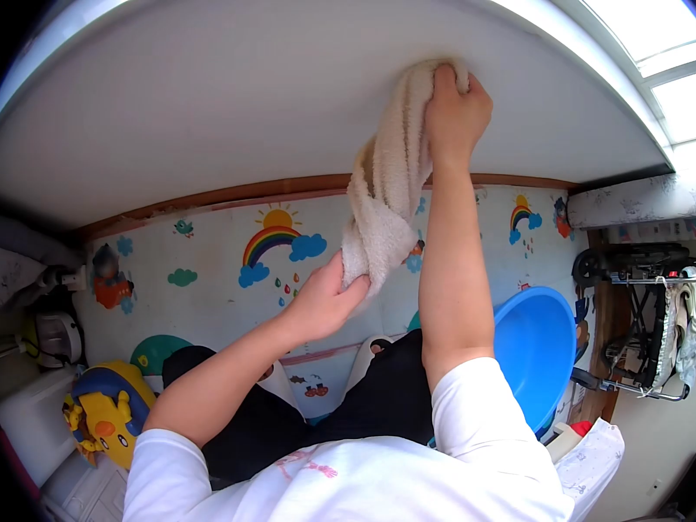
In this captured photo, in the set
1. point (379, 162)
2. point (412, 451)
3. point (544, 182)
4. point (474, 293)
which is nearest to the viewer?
point (412, 451)

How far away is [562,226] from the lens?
2.884 ft

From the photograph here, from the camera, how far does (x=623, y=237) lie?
89.6cm

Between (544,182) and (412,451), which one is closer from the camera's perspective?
(412,451)

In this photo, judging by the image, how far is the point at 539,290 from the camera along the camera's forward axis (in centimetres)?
61.8

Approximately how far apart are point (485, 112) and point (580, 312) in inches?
49.97

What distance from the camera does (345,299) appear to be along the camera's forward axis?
27.6 centimetres

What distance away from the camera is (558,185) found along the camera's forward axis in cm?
79.4

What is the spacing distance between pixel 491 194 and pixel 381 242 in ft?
2.281

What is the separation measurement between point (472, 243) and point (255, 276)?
0.519m

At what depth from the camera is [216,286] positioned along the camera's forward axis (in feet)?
1.992

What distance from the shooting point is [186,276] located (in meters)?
0.600

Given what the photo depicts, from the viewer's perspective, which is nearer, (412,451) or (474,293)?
(412,451)

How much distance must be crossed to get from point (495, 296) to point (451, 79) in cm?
76.6

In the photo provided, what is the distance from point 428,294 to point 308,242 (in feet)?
1.410

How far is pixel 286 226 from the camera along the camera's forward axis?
651 millimetres

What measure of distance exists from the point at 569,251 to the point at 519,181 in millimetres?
472

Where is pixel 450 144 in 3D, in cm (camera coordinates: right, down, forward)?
(9.5, -11.2, 22.2)

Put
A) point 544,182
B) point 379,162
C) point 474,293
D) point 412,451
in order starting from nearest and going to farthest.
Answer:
1. point 412,451
2. point 474,293
3. point 379,162
4. point 544,182

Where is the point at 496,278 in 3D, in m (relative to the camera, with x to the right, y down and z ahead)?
(0.493, 0.057, 0.790)

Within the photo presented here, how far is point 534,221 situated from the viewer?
0.844m

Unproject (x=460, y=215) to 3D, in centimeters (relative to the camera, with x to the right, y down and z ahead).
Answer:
(11.0, -4.6, 24.3)
